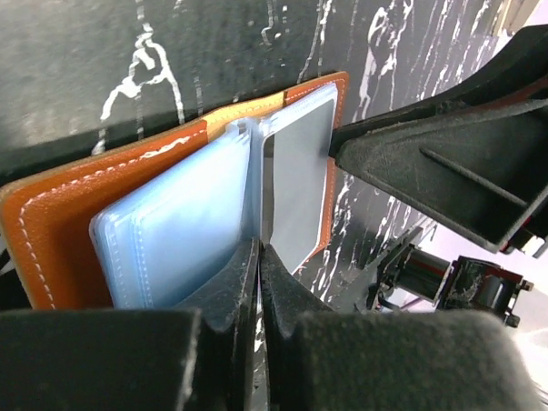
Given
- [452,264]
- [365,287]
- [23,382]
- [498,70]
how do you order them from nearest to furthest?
[23,382] < [498,70] < [365,287] < [452,264]

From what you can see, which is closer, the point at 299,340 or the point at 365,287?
the point at 299,340

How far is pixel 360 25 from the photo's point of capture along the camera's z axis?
17.7 centimetres

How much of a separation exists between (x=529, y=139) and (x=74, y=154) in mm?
169

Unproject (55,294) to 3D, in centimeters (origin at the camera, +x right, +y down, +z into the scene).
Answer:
(-5.0, 2.0, 7.9)

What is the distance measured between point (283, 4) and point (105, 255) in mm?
102

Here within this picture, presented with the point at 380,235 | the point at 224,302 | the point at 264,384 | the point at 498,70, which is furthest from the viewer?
the point at 380,235

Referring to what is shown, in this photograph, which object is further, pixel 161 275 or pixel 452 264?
pixel 452 264

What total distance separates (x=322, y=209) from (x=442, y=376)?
165 millimetres

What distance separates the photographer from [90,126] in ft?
0.270

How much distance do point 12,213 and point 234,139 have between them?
64mm

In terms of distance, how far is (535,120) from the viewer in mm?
147

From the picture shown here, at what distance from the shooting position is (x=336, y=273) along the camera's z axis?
292 mm

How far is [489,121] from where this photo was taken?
148 millimetres

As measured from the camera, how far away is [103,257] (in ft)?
0.254

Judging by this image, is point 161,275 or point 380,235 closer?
point 161,275

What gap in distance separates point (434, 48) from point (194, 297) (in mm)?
305

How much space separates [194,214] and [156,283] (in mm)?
22

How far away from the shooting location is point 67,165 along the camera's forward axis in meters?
0.077

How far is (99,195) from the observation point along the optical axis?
0.268 feet

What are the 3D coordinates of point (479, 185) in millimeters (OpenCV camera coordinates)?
(89, -8, 156)

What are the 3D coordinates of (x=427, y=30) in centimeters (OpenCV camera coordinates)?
(11.5, -13.1, 26.8)

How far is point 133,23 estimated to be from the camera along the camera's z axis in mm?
82
